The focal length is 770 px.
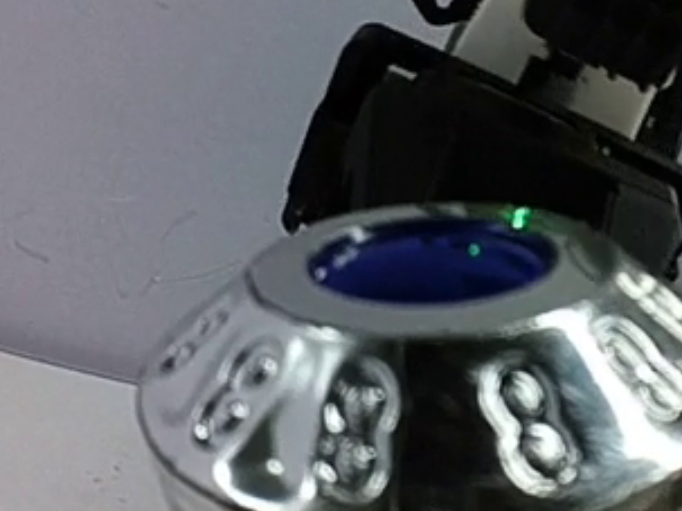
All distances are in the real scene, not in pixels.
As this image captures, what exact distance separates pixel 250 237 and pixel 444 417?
704 millimetres

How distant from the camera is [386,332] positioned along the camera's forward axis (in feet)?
0.198

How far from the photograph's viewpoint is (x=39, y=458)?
0.659 metres

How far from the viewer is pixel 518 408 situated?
55 millimetres

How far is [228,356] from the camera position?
0.218 ft

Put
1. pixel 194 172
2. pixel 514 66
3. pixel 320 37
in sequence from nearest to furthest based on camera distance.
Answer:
pixel 514 66 → pixel 320 37 → pixel 194 172

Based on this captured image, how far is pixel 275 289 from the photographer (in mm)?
68

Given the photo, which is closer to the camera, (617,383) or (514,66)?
(617,383)

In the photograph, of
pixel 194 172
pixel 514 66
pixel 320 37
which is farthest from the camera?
pixel 194 172

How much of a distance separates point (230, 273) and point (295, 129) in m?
0.163

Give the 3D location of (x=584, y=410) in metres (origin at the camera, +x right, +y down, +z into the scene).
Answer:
(0.018, 0.012, 0.055)

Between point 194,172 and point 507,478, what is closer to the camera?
point 507,478

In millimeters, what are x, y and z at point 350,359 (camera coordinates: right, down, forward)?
(1, 8, 60)

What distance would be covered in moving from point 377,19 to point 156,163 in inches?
10.02

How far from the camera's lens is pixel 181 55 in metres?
0.691

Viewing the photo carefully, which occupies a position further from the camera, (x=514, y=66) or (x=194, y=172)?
(x=194, y=172)

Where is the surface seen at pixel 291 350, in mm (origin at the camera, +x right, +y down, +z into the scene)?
(-4, 8, 63)

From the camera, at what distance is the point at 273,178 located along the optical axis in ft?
2.386

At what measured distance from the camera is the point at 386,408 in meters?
0.057

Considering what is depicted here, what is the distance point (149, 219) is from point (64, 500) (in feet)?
0.938

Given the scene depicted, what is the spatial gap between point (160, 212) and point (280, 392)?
0.713 metres

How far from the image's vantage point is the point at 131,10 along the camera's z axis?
0.679m
